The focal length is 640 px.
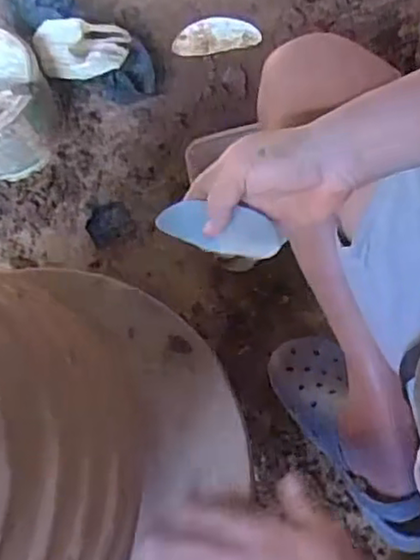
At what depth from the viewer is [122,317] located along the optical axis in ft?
2.040

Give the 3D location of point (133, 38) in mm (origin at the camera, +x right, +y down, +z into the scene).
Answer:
(-112, -364, 978)

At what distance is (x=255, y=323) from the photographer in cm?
87.4

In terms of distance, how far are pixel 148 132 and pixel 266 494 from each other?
55.4 cm

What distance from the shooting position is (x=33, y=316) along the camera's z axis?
0.412m

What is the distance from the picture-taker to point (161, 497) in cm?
56.5

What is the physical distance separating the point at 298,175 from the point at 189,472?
27.2 cm

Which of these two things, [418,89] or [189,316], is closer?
[418,89]

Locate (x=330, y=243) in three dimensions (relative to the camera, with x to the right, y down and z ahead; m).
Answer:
(0.116, -0.035, 0.605)

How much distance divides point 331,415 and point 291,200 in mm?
344

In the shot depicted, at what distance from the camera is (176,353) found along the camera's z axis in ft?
2.002

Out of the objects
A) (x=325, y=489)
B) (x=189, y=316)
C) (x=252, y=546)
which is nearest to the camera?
(x=252, y=546)

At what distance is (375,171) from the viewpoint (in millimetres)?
483

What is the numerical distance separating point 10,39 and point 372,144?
677 millimetres

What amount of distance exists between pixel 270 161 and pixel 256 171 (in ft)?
0.041

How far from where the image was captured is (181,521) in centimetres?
55.1

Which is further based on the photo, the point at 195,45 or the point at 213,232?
the point at 195,45

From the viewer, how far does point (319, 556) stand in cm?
50.8

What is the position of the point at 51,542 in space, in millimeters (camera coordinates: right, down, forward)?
(-75, 127, 341)

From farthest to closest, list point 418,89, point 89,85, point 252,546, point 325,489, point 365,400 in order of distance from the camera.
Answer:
point 89,85 > point 325,489 > point 365,400 > point 252,546 > point 418,89

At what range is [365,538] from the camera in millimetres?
772

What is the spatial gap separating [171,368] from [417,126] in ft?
1.011
